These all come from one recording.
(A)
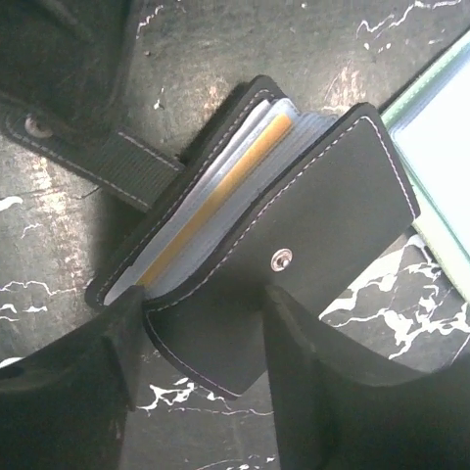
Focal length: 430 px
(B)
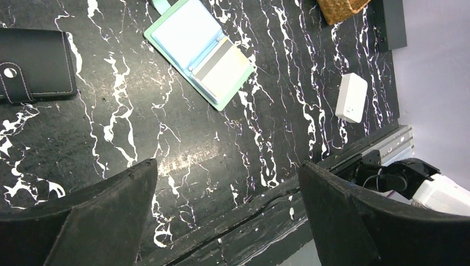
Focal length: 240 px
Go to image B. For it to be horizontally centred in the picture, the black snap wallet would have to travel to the right.
